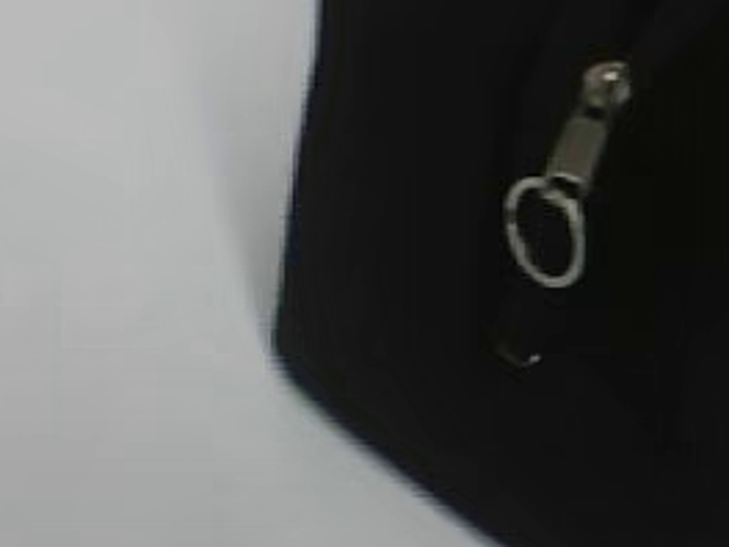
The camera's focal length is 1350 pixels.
1. whether the spot at (86, 471) is farther from the viewer than the spot at (1, 103)
A) No B) Yes
A)
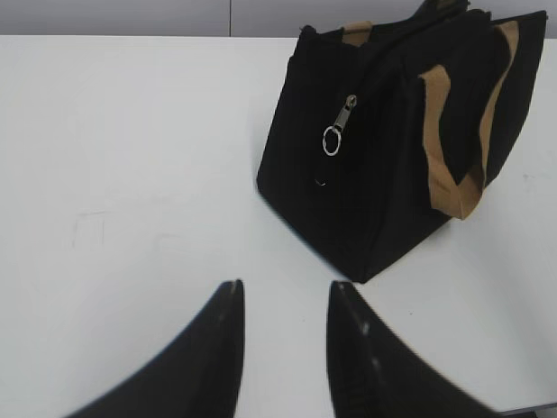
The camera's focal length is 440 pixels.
2. whether the spot at (29, 158) is farther from the viewer than the spot at (421, 241)
A) No B) Yes
B)
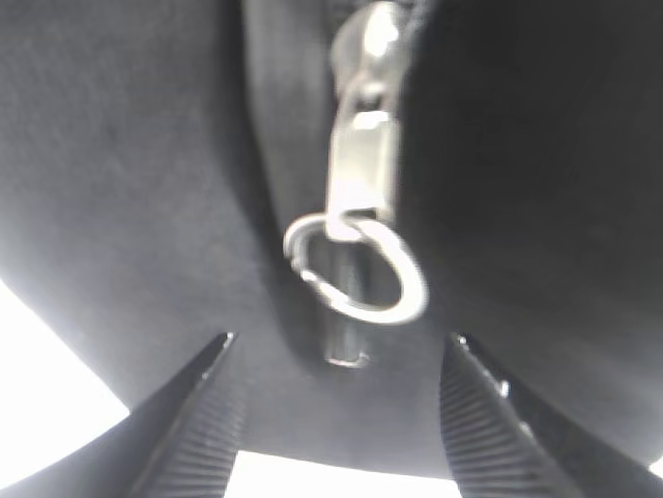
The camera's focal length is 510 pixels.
3. whether the spot at (494, 432) is farther from the viewer than the spot at (103, 387)
A) Yes B) No
B)
